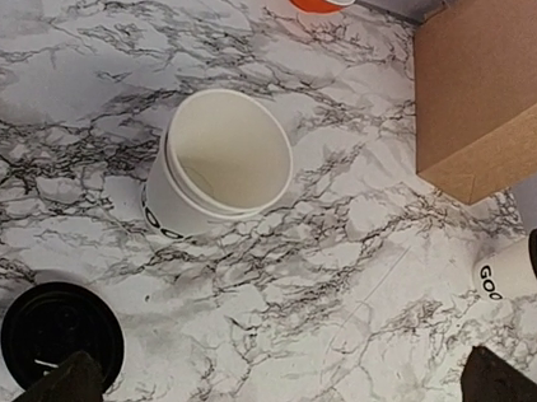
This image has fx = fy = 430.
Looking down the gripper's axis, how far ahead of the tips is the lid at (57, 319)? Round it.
Looks like 14 cm.
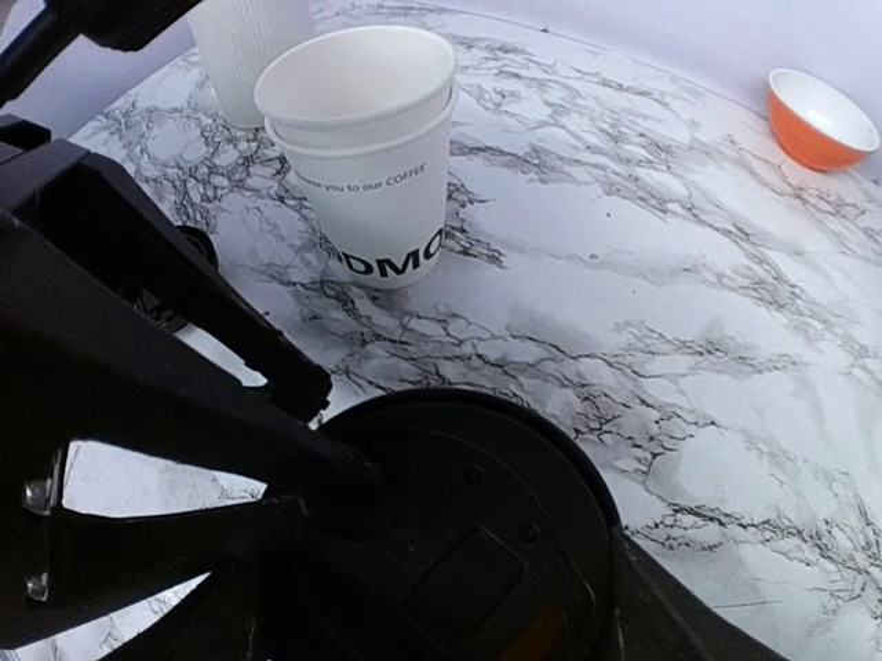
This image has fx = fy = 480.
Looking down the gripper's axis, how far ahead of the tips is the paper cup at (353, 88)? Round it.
Looks like 17 cm.
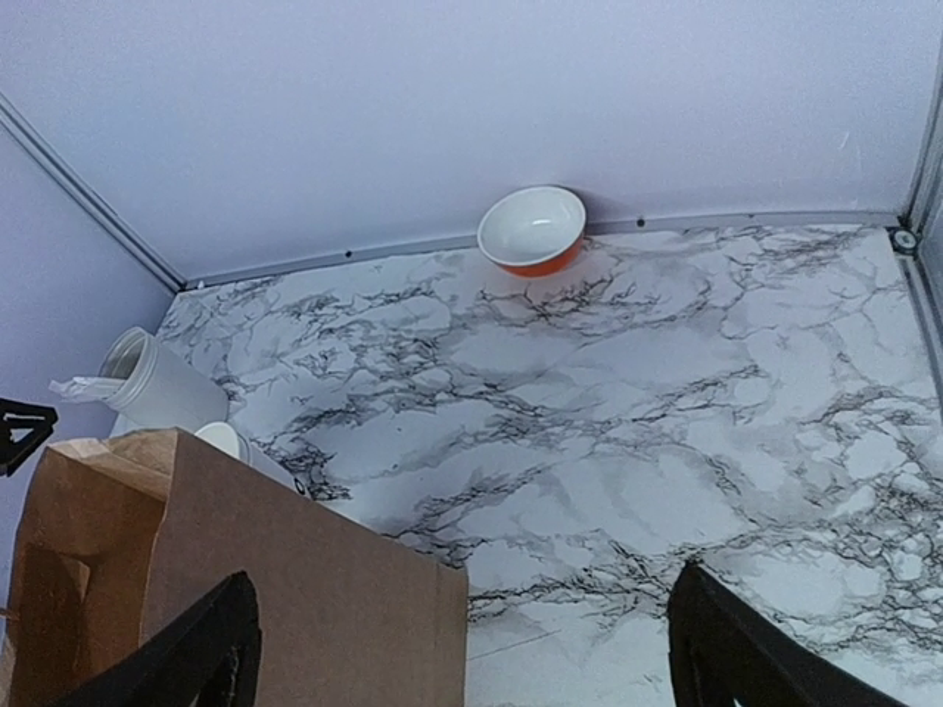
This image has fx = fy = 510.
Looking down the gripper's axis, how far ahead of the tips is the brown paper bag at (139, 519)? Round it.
Looks like 11 cm.
